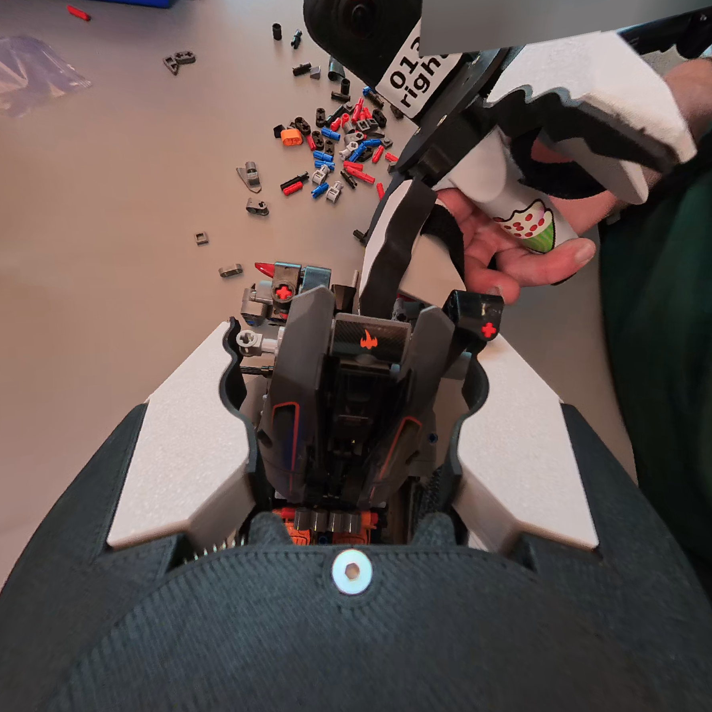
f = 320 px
How far from the camera would you say the point at column 360, row 98 is? Measure in inches. No need to be exact.
10 in
What's the camera's distance to the grey table at column 96, row 223? Measure in inches. No need to be exact.
9 in
Straight-line distance, the cupcake sticker at column 529, row 229 to the dark grey lego model at column 345, row 401? Measure in inches. No need to be exact.
6 in
Would you say the point at column 495, row 519 is behind the point at column 283, row 258, depth-wise, from the camera's view?
No
whats closer to the camera the cupcake sticker at column 529, row 229 or the dark grey lego model at column 345, row 401
The dark grey lego model
From the viewpoint of this shot, is the point at column 322, row 330 under 3 in away?
No
